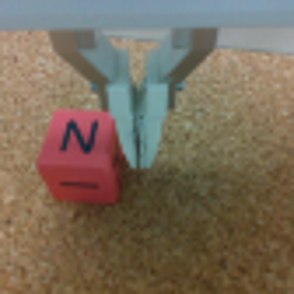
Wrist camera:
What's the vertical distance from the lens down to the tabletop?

roughly 17.5 cm

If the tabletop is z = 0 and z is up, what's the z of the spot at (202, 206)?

roughly 0.0 cm

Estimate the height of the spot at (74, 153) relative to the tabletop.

roughly 3.5 cm

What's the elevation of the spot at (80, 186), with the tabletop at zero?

roughly 1.7 cm

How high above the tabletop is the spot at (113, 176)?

roughly 2.3 cm

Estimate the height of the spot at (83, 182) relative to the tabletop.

roughly 2.1 cm

